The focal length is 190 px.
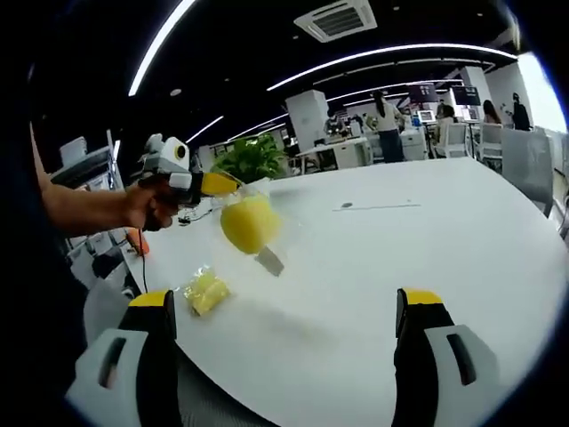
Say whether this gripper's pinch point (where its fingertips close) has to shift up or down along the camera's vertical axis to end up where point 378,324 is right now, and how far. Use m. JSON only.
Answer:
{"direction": "down", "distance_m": 0.105}

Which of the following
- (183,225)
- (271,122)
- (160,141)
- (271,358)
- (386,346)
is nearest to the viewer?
(386,346)

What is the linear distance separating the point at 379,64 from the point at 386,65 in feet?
0.67

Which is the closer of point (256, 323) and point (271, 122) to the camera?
point (256, 323)

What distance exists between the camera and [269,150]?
82.6 centimetres

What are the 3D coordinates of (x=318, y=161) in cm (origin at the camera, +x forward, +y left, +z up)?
(397.0, -71.9, 106.2)

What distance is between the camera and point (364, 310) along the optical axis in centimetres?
23.4

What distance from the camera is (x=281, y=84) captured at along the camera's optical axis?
3770 millimetres

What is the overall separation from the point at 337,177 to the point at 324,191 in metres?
0.22

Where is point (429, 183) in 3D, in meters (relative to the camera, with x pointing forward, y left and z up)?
(0.544, -0.538, 0.098)

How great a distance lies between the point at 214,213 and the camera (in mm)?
1053

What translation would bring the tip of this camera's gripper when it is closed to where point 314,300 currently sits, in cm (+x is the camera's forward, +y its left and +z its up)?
(16.3, -3.7, -9.8)

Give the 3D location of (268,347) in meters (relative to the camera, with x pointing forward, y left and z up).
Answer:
(0.221, 0.025, -0.203)

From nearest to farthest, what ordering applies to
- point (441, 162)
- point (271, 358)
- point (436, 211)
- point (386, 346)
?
point (386, 346) < point (271, 358) < point (436, 211) < point (441, 162)

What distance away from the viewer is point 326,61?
292.3cm

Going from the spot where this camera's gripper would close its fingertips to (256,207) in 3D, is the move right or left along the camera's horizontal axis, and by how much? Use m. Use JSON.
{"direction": "left", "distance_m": 0.049}

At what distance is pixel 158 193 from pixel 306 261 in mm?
323

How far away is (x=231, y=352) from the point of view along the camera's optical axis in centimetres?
22.1

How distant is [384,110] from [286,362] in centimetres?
285.8

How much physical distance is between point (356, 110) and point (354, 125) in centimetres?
162.7

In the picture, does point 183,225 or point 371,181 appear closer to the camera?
point 371,181

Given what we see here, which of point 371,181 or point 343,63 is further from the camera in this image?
point 343,63

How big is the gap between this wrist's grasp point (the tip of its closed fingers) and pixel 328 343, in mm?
155

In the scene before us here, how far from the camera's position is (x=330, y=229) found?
499 mm

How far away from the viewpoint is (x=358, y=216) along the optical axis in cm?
51.5

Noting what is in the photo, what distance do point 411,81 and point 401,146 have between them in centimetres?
447.3

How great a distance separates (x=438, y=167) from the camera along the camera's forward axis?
0.66 metres
